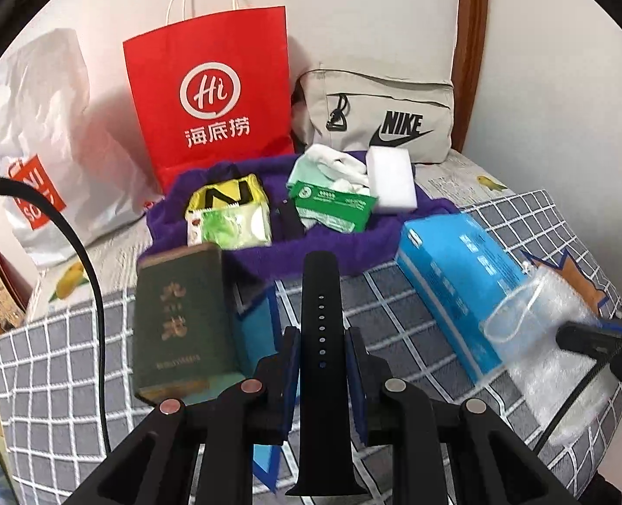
**For the log: distance between the surface at (282, 303) and the yellow pouch at (226, 194)? No need to be exact. Don't use digits.**
Eighteen centimetres.

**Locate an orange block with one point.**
Orange block not found.

**Find the red paper bag and give the pixel.**
(208, 91)

**Where in the image can you see a black watch strap?**
(320, 295)

**Depth reading at the surface at (527, 406)? No need to be exact. Don't use digits.**
Fifteen centimetres.

